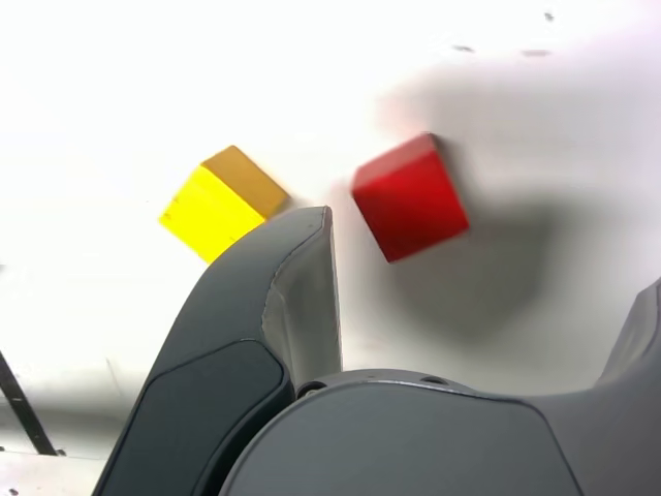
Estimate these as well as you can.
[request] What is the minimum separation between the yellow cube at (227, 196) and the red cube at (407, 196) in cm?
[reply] 3.9 centimeters
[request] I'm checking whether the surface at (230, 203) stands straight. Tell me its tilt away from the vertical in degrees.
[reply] 87°
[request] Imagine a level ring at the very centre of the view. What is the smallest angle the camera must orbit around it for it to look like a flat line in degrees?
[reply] 63°
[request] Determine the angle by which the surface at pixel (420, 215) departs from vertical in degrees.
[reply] 87°
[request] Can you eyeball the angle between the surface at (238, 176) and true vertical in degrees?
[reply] 1°
